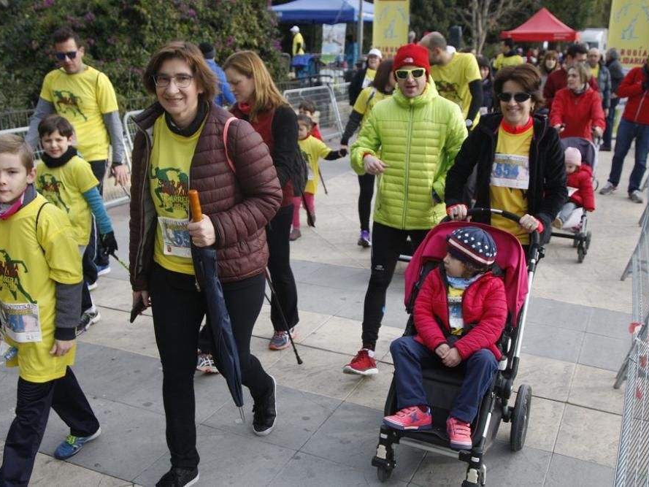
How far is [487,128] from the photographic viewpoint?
4.06 m

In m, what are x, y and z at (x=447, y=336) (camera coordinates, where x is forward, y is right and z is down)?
(3.56, 0.64, 0.48)

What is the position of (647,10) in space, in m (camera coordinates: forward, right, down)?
(12.01, 5.59, -4.03)

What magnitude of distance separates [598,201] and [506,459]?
6833mm

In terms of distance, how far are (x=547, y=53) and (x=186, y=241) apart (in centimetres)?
1230

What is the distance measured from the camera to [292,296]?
4809mm

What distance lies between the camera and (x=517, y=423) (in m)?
3.55

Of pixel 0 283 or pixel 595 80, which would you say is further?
pixel 595 80

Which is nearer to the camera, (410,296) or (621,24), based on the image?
(410,296)

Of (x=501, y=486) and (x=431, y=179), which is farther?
(x=431, y=179)

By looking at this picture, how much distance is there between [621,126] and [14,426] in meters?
8.92

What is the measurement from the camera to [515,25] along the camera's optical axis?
37466 millimetres

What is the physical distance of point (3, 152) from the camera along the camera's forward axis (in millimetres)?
2957

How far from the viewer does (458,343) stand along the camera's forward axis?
3361 mm

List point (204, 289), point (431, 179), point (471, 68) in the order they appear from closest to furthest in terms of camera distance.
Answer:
point (204, 289)
point (431, 179)
point (471, 68)

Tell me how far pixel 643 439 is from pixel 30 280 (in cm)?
270

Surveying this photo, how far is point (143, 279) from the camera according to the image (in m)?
3.20

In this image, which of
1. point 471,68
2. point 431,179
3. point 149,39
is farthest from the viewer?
point 149,39

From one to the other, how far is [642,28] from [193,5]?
8.09m

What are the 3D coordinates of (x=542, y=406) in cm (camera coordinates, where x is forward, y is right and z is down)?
(418, 132, 98)

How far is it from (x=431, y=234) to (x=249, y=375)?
4.13 feet

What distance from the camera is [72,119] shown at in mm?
5851

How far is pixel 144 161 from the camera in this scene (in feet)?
9.95
